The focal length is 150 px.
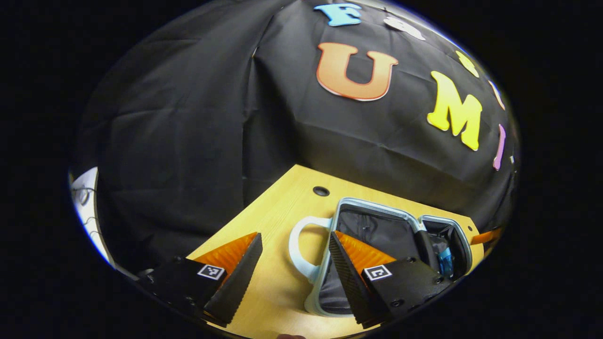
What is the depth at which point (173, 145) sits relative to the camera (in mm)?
386

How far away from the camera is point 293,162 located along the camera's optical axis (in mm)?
577

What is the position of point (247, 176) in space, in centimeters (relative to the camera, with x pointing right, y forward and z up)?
(-22.1, 59.3, -2.6)

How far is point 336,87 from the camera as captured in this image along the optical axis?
41.5cm

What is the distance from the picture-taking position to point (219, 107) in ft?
1.39

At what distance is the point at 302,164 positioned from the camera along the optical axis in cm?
56.8

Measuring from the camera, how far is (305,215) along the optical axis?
0.30 m

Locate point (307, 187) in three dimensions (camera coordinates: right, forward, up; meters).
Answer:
(0.019, 0.425, -0.053)

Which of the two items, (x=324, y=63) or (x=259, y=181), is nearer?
(x=324, y=63)

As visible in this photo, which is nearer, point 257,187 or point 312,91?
point 312,91

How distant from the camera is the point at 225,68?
0.37 metres

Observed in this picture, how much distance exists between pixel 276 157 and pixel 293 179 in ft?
0.54

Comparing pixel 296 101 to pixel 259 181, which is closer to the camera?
pixel 296 101

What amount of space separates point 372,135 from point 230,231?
490 mm

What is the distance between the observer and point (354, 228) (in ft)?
0.82

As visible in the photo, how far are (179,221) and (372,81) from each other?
955 mm

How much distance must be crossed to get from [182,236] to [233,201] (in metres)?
0.33
